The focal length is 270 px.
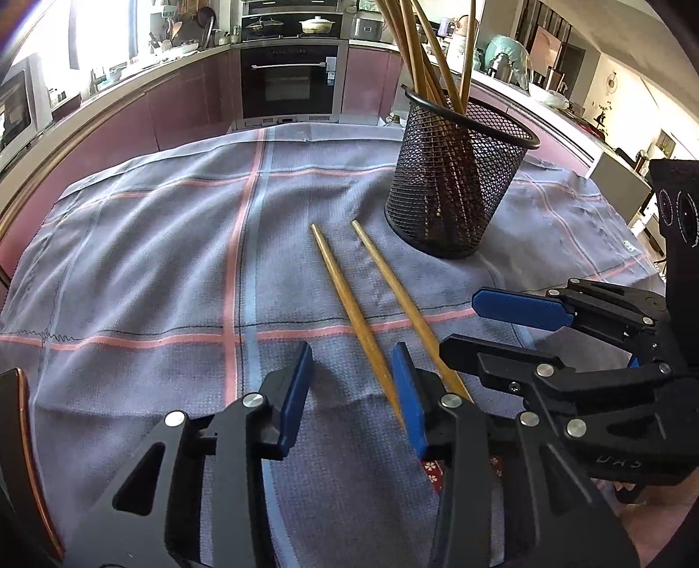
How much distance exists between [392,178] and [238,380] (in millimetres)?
197

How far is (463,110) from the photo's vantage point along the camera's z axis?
0.151 m

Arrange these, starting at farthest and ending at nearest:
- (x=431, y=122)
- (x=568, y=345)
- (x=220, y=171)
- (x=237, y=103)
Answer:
(x=237, y=103) → (x=220, y=171) → (x=568, y=345) → (x=431, y=122)

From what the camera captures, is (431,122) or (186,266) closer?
(431,122)

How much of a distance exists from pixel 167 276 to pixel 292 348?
9.3 cm

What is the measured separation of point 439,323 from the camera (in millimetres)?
147

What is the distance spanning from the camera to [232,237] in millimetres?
162

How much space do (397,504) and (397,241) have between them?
0.519 feet

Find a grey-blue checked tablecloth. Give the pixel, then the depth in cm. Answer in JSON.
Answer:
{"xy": [153, 262], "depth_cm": 14.1}

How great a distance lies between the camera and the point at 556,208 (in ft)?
0.853

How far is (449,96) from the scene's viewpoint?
0.489 feet

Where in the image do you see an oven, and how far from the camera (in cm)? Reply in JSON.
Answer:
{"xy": [288, 83], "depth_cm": 168.4}

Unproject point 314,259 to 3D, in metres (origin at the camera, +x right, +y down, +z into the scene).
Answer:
(-0.023, -0.014, 0.163)

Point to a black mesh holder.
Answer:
(455,188)

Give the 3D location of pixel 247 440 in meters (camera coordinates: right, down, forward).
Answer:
(-0.028, 0.042, 0.059)

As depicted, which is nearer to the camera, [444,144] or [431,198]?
[444,144]

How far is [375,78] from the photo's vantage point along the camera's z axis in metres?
1.747

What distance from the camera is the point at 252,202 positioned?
18.5 centimetres

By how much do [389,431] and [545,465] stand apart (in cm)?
7.5

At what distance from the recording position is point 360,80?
174.9 cm
